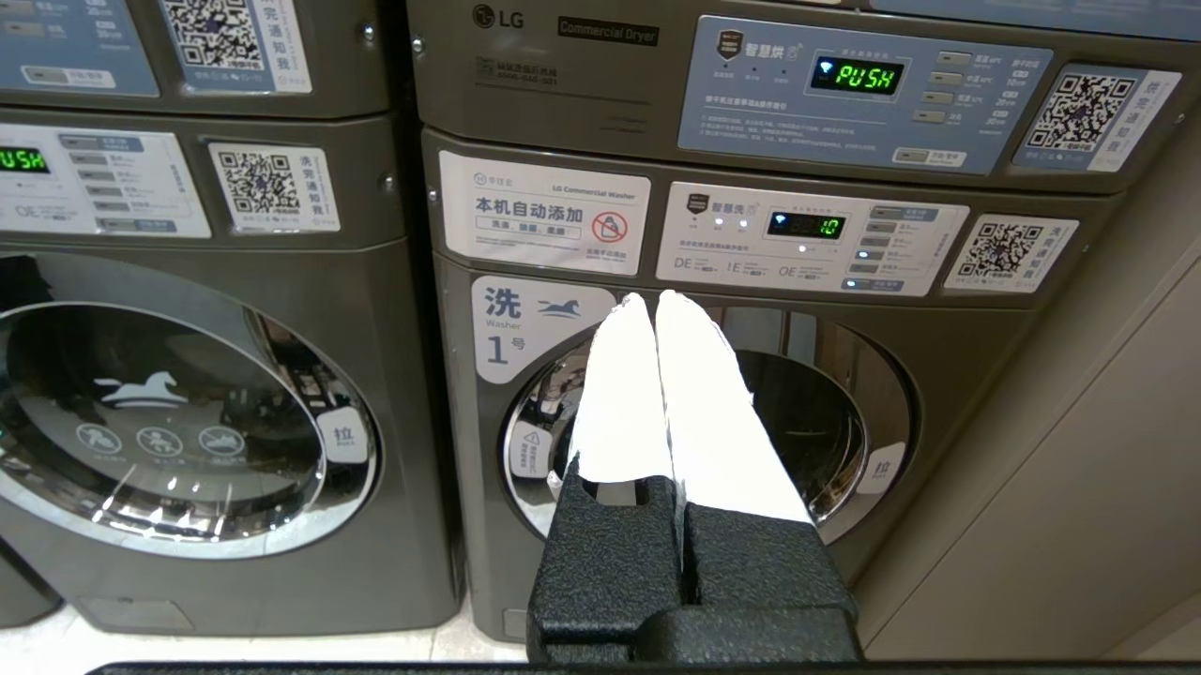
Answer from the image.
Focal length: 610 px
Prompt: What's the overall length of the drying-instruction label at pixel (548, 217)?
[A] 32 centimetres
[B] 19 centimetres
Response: B

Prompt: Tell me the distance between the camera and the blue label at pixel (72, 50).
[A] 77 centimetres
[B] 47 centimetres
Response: B

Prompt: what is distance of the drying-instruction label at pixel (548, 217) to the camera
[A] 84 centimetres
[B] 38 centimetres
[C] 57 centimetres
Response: C

